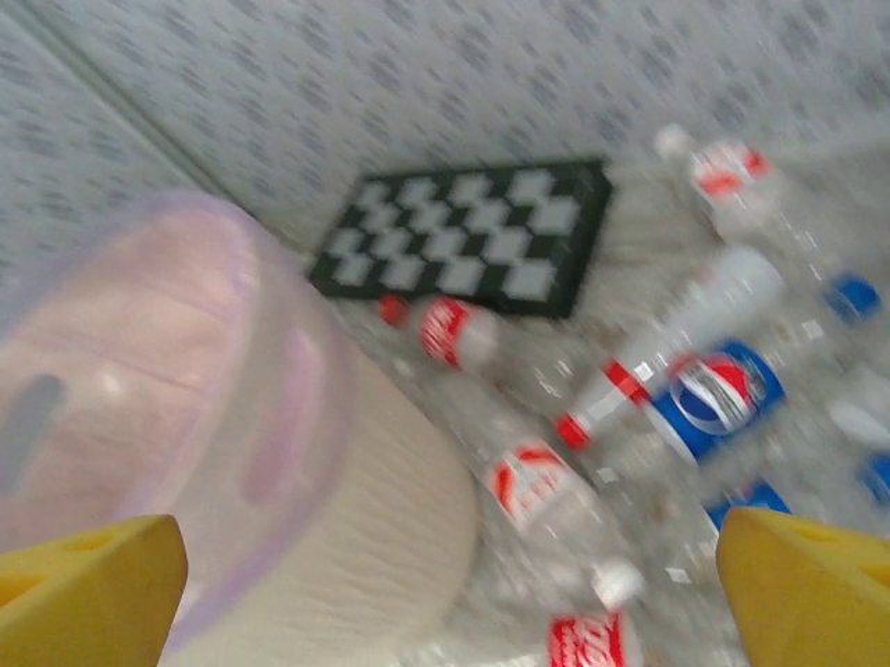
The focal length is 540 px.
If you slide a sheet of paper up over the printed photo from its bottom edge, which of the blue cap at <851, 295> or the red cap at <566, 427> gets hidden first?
the red cap

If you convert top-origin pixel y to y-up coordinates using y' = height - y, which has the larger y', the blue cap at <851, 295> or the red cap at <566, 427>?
the blue cap

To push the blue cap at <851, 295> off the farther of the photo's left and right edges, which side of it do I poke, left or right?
right

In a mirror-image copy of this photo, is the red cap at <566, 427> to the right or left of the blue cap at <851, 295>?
right

